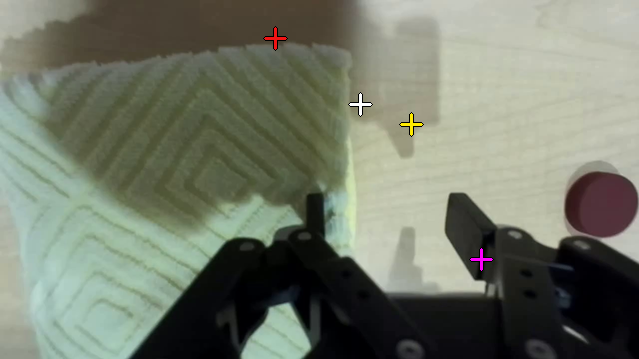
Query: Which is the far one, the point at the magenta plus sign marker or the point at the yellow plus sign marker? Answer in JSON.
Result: {"result": "point at the yellow plus sign marker"}
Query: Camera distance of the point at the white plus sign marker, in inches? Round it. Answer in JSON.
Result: {"result_in": 8}
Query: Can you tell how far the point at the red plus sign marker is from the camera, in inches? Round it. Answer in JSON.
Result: {"result_in": 8}
